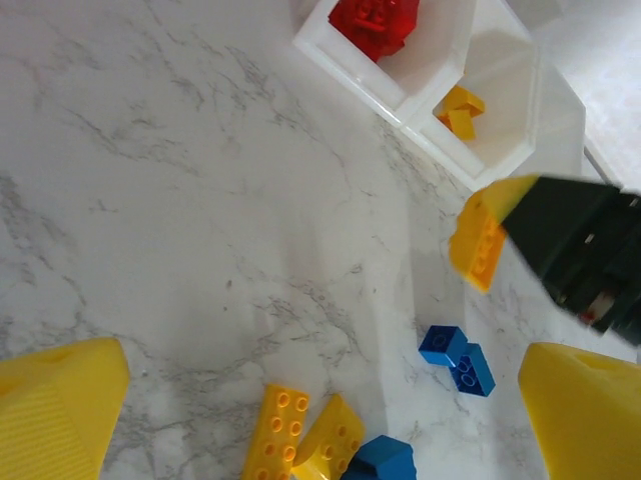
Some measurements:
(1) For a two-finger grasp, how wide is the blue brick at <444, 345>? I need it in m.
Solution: 0.035
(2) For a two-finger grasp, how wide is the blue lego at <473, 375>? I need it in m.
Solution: 0.036
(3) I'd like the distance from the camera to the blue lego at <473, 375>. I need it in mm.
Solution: 371
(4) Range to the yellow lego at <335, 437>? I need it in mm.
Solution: 278
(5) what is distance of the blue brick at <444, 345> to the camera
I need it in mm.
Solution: 352
